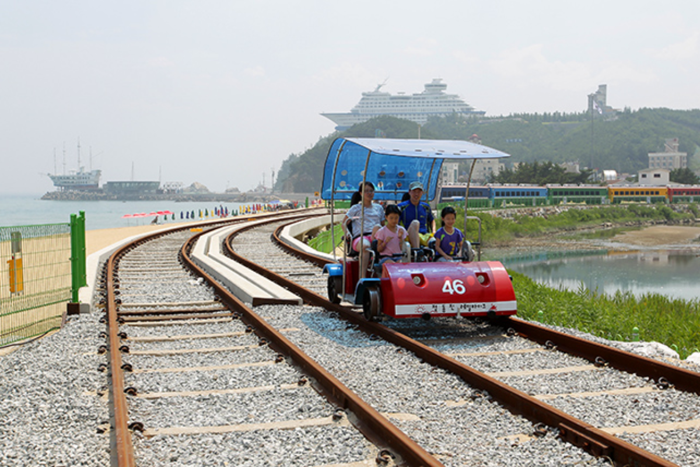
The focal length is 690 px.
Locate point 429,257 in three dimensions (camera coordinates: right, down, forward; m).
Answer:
(1.15, 0.34, 10.05)

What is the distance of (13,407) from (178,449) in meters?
2.03

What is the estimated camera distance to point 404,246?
9633 millimetres

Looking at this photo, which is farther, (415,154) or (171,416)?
(415,154)

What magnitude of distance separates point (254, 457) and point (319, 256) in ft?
47.7

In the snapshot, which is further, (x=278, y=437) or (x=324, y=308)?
(x=324, y=308)

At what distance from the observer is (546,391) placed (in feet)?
20.3

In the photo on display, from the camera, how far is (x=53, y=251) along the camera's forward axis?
40.7ft

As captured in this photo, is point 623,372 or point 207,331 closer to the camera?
point 623,372

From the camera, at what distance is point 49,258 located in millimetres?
12289

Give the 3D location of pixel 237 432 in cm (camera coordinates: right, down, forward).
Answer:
(-85, 149, 517)

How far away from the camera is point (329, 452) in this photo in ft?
15.5

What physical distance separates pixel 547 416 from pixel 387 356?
106 inches

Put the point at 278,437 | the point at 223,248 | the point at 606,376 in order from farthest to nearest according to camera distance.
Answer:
the point at 223,248 → the point at 606,376 → the point at 278,437

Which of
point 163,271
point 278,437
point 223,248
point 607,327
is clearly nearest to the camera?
point 278,437

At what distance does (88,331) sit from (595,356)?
20.8 feet

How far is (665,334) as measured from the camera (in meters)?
11.7

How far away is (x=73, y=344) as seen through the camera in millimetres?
8383

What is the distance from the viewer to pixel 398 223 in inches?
404

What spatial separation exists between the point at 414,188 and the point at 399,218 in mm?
513

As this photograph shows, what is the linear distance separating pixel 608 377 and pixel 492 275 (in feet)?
8.94

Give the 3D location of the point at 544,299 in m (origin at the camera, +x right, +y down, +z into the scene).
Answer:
(4.14, 1.41, 14.68)

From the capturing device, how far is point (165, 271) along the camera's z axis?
16.6 meters
